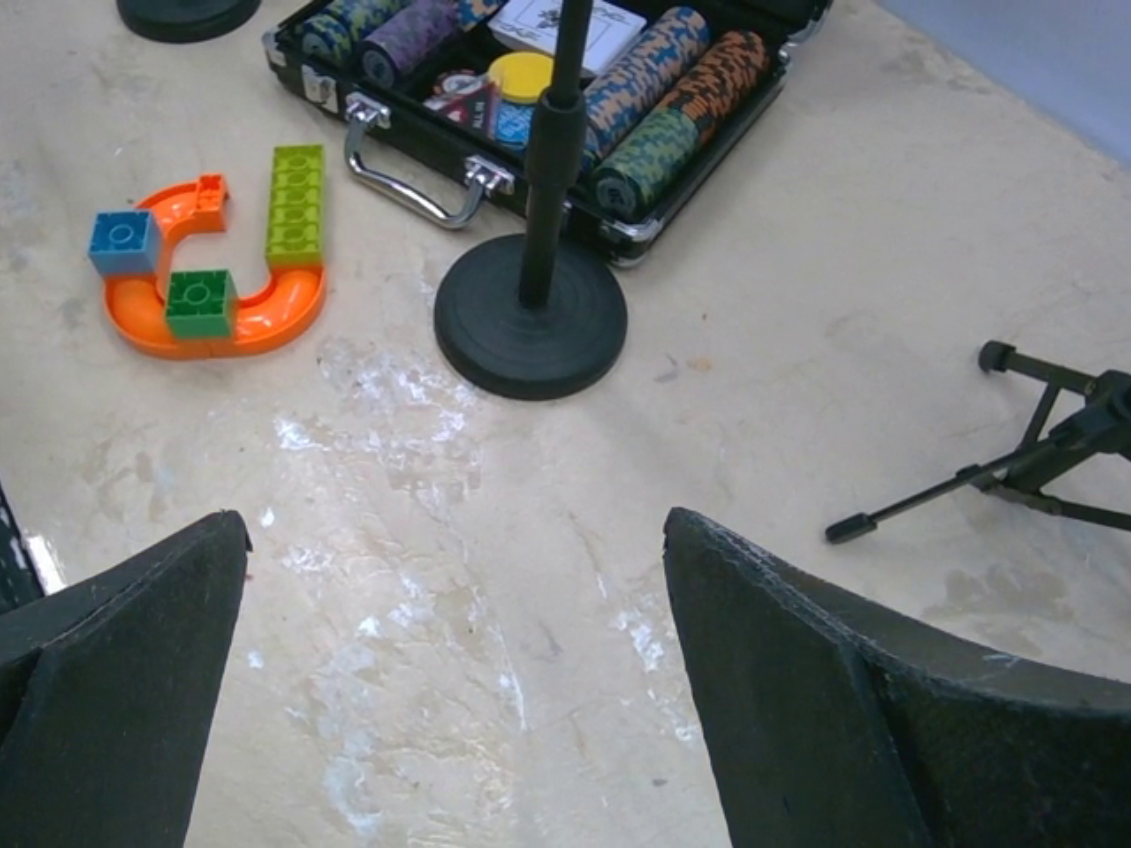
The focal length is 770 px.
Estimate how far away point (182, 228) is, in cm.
46.8
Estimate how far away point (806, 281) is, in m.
0.46
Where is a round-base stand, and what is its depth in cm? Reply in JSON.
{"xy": [525, 352], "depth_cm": 41.5}
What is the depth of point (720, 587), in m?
0.12
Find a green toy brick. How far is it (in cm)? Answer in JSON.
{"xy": [204, 292], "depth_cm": 41.0}
